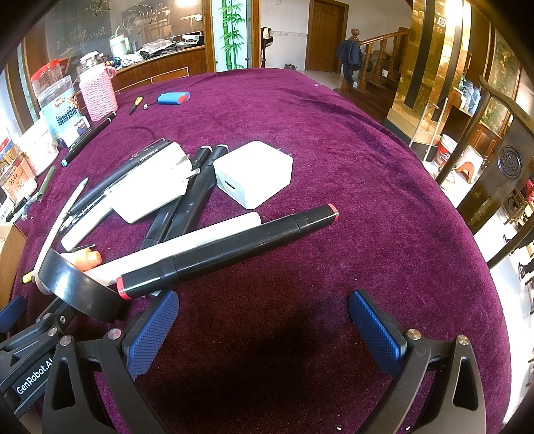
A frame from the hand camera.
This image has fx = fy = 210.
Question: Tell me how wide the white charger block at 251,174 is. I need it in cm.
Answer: To fit around the white charger block at 251,174, the fingers should spread 5.5 centimetres.

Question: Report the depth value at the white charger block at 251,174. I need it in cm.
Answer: In this image, the depth of the white charger block at 251,174 is roughly 14.1 centimetres.

